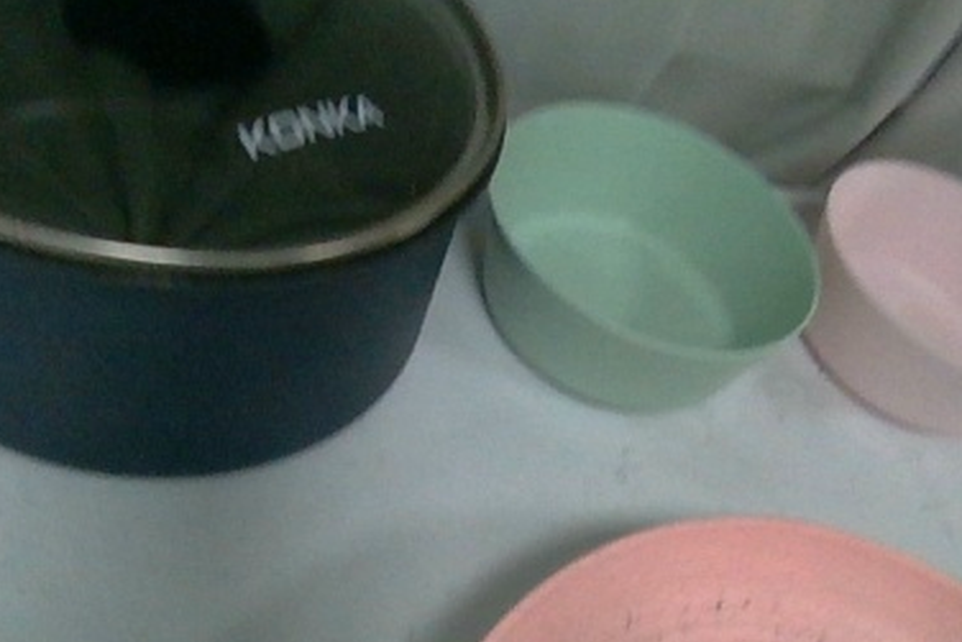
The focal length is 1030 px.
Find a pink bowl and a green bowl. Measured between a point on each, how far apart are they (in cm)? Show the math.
Pink bowl: at (953, 321), depth ≈ 44.7 cm
Green bowl: at (651, 269), depth ≈ 39.7 cm
Gap in the image plane ≈ 13.8 cm
Depth gap = 44.7 - 39.7 = 5.0 cm
Distance = √(gap in the image plane² + depth gap²) = √(13.8² + 5.0²) = 14.7 cm
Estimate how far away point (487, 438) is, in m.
0.323
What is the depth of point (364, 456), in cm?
30.3
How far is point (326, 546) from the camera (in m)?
0.280
